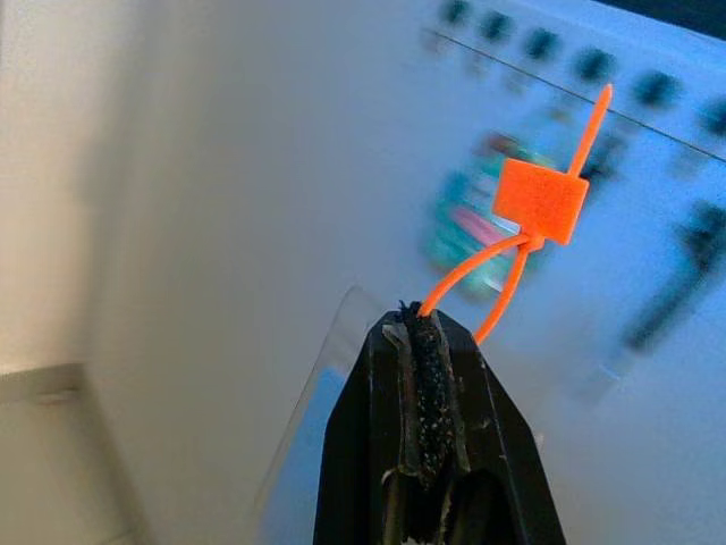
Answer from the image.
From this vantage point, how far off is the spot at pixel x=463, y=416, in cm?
7.1 cm.

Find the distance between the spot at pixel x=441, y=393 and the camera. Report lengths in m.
0.074 m.

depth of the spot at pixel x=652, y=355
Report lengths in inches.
10.1 in.

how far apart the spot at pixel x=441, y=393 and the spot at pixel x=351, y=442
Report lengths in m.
0.016 m.

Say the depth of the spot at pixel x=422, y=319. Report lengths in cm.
9.3 cm.

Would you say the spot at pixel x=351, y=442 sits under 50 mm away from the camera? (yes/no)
No.

